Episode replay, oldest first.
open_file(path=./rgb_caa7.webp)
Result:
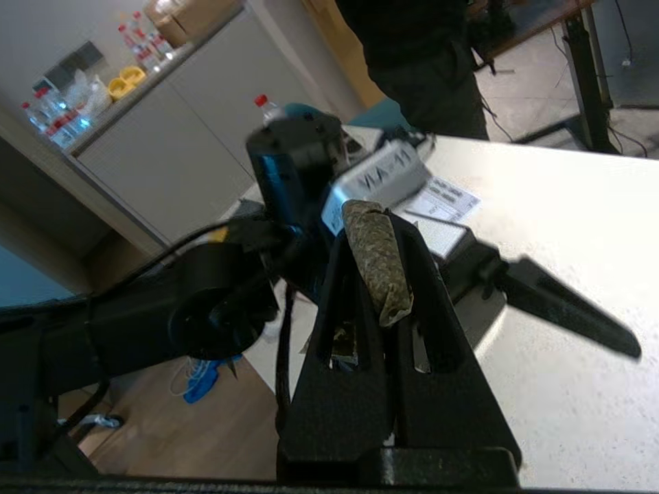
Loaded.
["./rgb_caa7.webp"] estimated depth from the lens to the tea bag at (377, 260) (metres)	0.10
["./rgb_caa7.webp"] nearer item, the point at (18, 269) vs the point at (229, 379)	point at (229, 379)
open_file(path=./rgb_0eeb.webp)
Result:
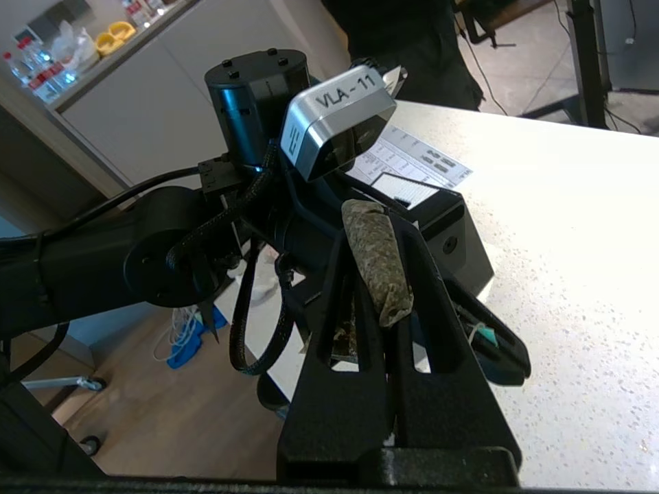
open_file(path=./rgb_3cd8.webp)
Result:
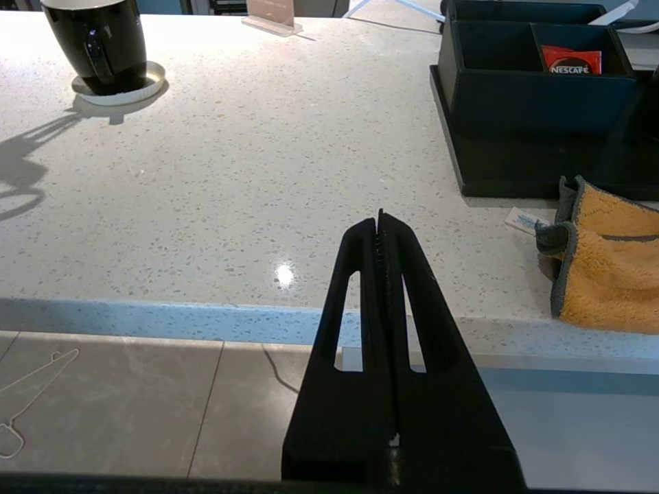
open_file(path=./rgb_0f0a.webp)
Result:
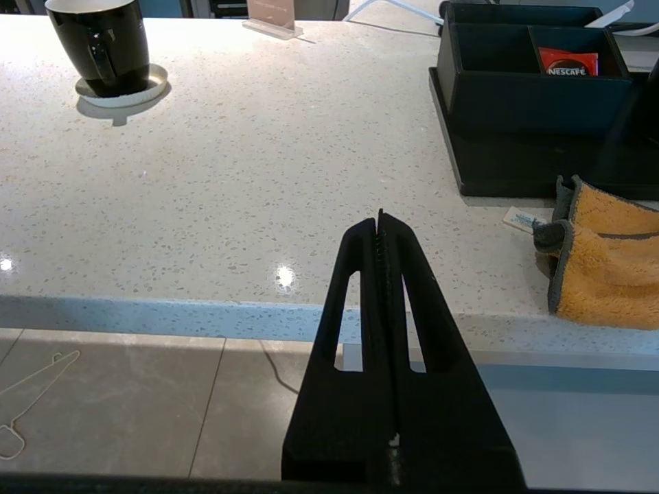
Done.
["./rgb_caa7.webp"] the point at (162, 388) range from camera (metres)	2.54
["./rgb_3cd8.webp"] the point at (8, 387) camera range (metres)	1.20
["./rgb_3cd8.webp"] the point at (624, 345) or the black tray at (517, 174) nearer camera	point at (624, 345)
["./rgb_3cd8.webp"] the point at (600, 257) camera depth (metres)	0.27
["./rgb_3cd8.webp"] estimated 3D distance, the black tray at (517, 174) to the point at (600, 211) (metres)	0.07
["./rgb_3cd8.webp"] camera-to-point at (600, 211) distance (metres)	0.35
